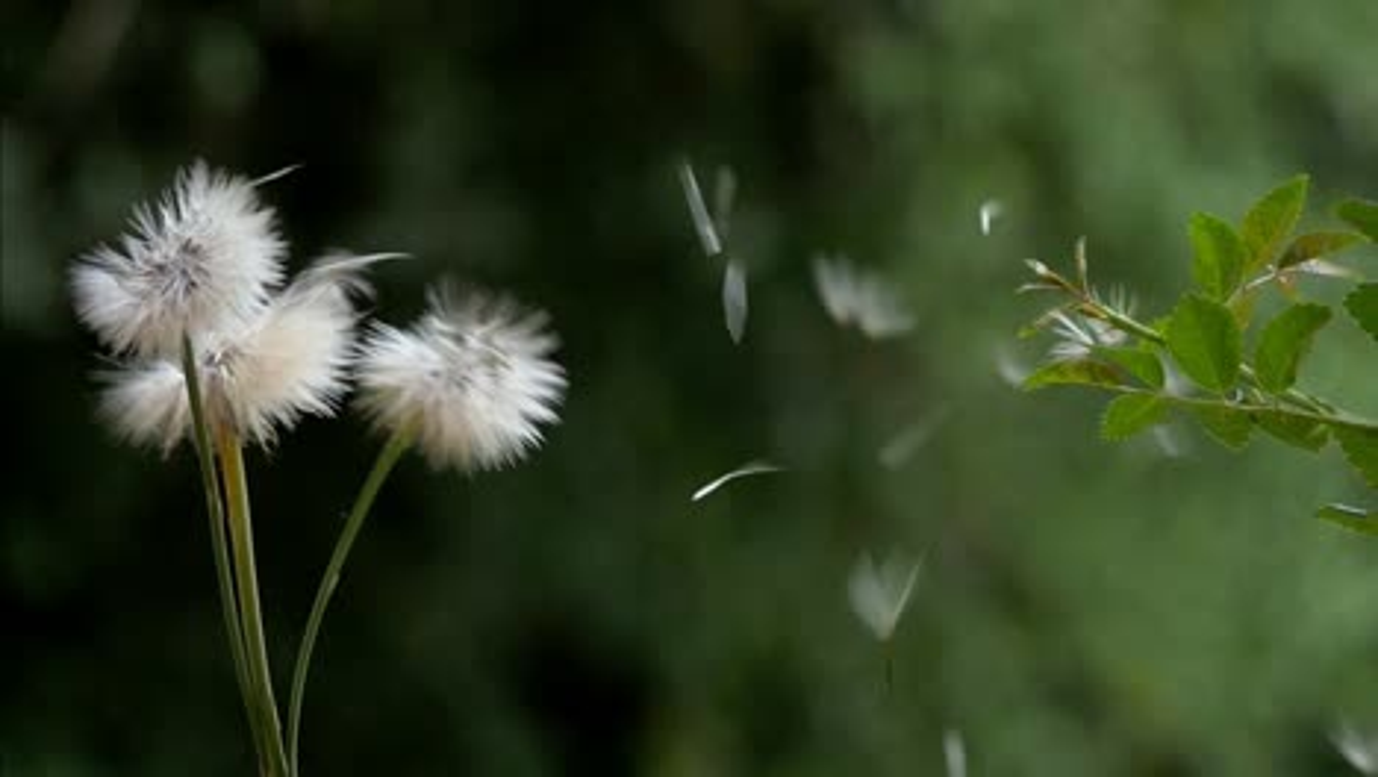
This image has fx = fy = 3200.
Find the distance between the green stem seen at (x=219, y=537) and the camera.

around 0.465 m

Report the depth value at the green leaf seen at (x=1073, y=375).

around 0.493 m

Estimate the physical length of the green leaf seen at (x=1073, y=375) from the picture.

around 0.014 m

